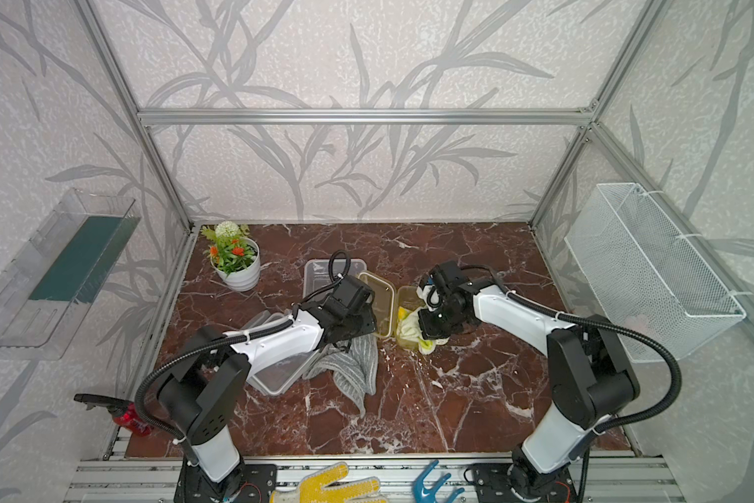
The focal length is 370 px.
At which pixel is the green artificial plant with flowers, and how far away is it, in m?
(230, 248), 0.945 m
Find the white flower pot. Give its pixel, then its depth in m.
(247, 278), 1.014 m
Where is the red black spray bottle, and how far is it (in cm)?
(123, 411), 72.8 cm
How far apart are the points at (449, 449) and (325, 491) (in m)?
0.279
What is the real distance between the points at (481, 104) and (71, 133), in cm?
96.4
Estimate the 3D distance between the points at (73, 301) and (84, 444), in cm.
41.8
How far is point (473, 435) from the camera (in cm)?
81.6
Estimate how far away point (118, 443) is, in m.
0.827
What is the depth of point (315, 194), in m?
1.189
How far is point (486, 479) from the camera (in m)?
0.753
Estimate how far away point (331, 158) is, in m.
1.090
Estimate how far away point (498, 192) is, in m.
1.193
